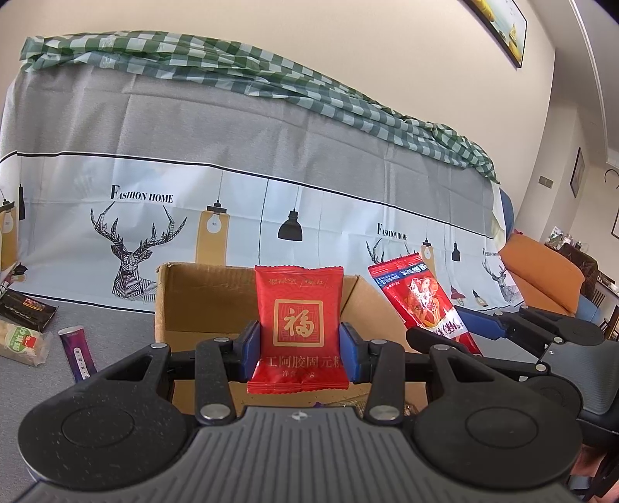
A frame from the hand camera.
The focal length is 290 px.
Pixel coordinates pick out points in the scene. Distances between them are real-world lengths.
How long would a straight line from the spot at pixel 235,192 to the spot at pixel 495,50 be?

roughly 58.0in

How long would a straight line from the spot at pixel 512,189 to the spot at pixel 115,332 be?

roughly 76.1in

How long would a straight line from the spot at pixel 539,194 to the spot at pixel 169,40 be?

roughly 122.4in

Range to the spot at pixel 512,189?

54.1in from the camera.

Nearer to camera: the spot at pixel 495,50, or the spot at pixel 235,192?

The spot at pixel 235,192, I think.

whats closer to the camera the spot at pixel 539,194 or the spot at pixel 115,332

That would be the spot at pixel 115,332.

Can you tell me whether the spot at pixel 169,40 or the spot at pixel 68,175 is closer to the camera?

Going with the spot at pixel 68,175.

